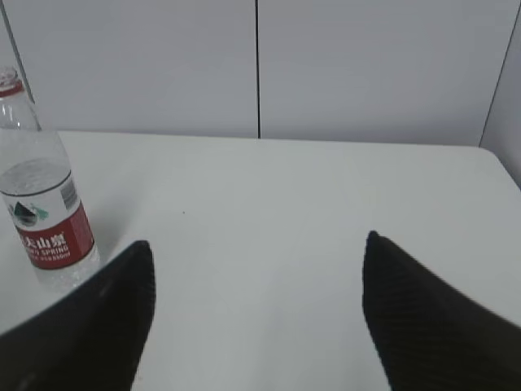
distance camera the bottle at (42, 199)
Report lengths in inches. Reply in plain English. 14.1 inches or so.
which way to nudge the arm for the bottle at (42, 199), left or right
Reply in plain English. Left, I think.
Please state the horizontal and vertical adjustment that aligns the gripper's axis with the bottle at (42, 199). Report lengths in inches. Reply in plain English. Move 7.4 inches left and 3.6 inches down.
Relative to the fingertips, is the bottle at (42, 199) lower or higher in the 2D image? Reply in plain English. The bottle at (42, 199) is higher in the 2D image.
